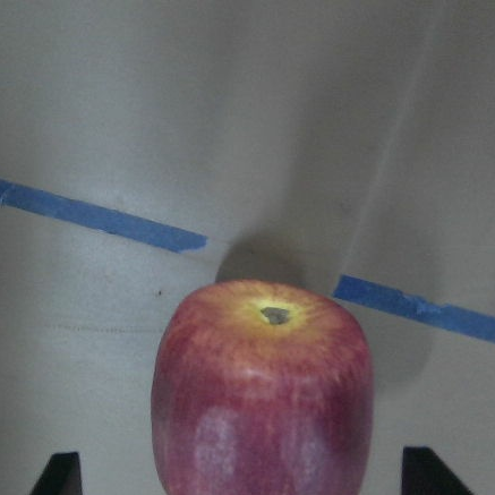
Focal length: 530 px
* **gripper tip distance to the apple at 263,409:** 1.1 inches.
